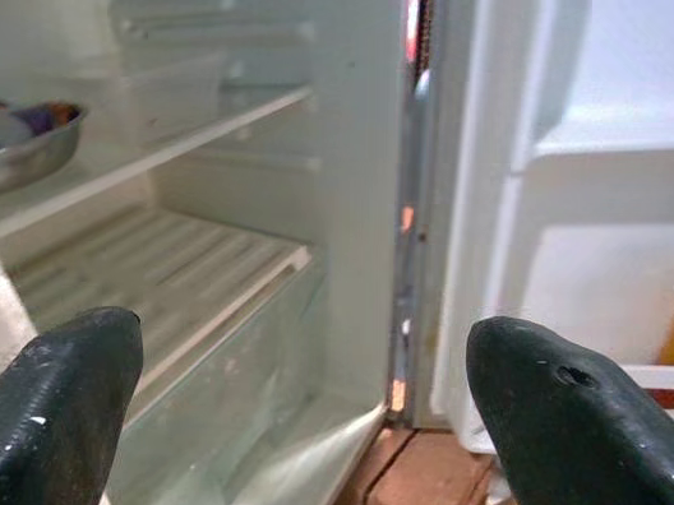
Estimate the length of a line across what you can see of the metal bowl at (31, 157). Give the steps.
Actual size ≈ 2.5 cm
Edge pixels: (24, 142), (40, 178)
Size in pixels = √((40 - 24)² + (178 - 142)²) = 39 px
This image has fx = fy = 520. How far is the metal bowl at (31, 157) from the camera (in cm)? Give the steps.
Distance = focal length · actual size / size in pixels = 520 · 2.5 / 39 = 33.3 cm
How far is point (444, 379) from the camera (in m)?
0.591
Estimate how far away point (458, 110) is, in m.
0.427
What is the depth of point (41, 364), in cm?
7.0
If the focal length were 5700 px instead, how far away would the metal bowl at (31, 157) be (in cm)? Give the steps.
Distance = focal length · actual size / size in pixels = 5700 · 2.5 / 39 = 365.4 cm
